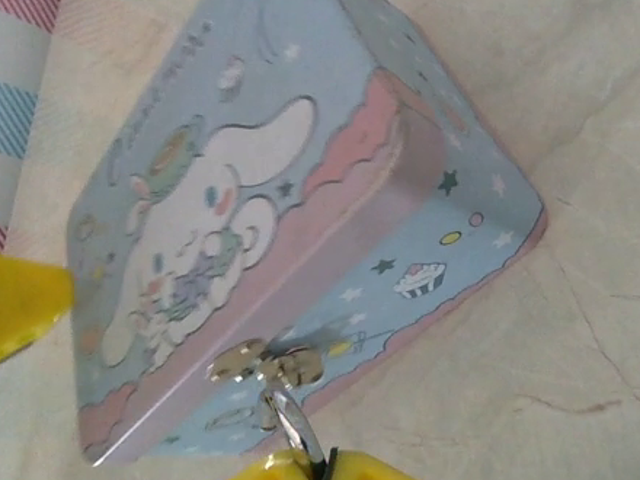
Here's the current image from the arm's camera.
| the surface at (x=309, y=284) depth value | 15.1cm. |
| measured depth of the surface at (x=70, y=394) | 41.5cm. |
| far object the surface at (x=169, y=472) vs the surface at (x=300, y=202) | The surface at (x=169, y=472). |
